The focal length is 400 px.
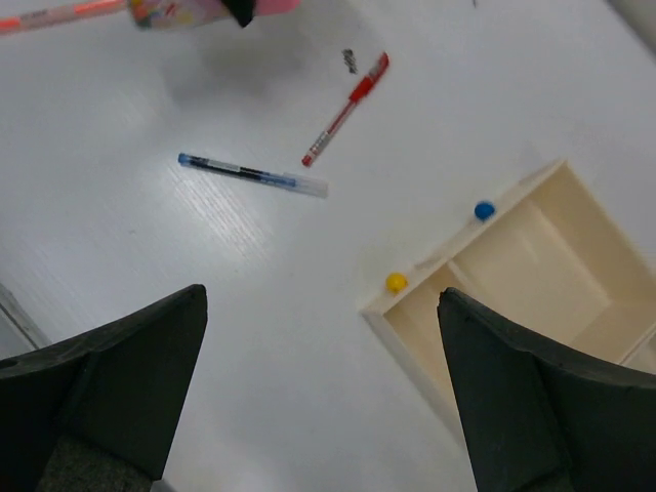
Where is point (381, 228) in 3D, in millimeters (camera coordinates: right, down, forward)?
(44, -15, 397)

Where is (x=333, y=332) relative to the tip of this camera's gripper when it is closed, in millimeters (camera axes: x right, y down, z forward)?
(3, 64, 227)

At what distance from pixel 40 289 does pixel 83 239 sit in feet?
0.179

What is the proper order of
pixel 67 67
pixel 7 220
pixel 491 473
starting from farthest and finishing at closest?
pixel 67 67, pixel 7 220, pixel 491 473

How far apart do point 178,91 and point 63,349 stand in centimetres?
35.6

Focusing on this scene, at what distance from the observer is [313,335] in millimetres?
373

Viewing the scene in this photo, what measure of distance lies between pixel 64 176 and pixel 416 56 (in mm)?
368

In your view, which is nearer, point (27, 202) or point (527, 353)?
point (527, 353)

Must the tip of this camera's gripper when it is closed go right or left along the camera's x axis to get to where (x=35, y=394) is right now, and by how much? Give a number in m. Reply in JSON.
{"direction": "left", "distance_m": 0.044}

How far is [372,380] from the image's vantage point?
0.375m

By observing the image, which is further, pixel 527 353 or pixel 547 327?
pixel 547 327

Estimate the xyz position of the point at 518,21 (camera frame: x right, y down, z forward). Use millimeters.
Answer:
(209, -256, 458)

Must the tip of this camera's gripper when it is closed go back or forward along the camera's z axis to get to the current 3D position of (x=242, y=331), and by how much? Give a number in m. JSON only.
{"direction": "forward", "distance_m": 0.215}

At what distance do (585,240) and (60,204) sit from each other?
496 millimetres

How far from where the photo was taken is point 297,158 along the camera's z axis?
1.294ft

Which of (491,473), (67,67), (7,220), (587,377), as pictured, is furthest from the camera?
(67,67)

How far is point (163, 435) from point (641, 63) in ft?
2.012

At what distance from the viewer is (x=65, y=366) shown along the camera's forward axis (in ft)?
0.248

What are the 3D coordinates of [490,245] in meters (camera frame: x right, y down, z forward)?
(0.156, 0.002, 0.409)

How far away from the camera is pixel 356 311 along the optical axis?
38.2cm

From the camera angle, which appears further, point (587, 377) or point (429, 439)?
point (429, 439)

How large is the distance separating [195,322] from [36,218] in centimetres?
30.8

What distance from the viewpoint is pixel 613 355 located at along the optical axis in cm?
35.0

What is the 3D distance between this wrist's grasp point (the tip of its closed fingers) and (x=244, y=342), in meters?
0.238

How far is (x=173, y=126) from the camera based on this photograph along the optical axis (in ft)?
1.248

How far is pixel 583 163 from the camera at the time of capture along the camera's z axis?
1.458 feet

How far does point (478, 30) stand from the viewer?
448 mm
